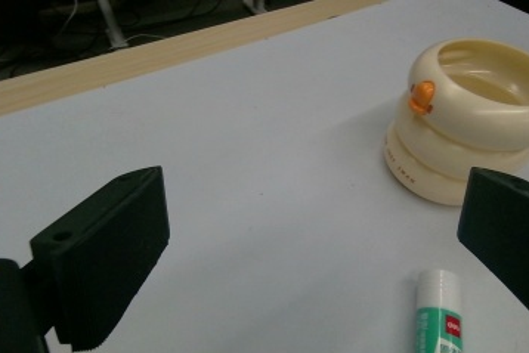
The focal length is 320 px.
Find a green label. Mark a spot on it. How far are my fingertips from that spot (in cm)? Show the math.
Where the fingertips would meet: at (320, 198), depth ≈ 11.4 cm
Green label: at (439, 321), depth ≈ 18.7 cm
Forward = object depth - fingertip depth = 18.7 - 11.4 = 7.3 cm
Right of the fingertips ≈ 7.7 cm
Down from the fingertips ≈ 7.7 cm
Total distance = √(forward² + right² + down²) = √(7.3² + 7.7² + 7.7²) = 13.1 cm
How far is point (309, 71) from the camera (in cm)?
36.9
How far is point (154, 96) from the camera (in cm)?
32.9
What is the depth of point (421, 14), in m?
0.474
